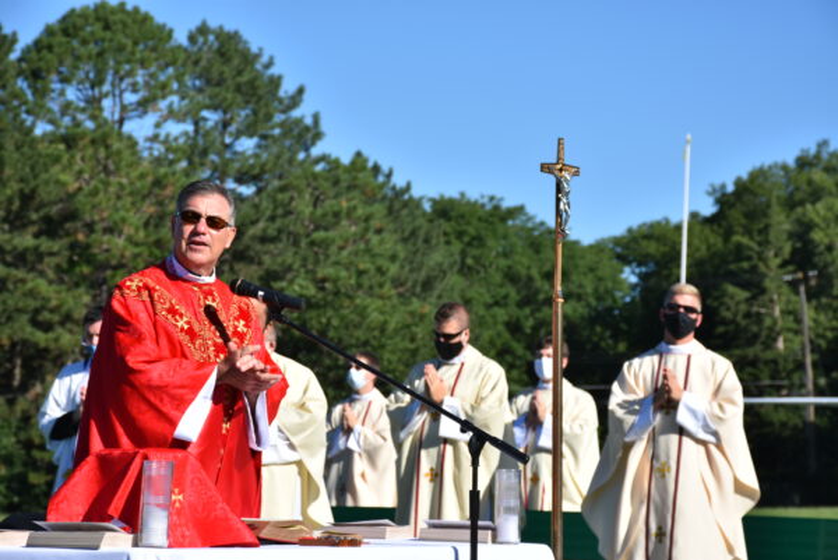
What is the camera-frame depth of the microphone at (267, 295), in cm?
476.6
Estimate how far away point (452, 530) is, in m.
5.234
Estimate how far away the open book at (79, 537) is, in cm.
421.9
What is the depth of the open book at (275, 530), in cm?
484.0
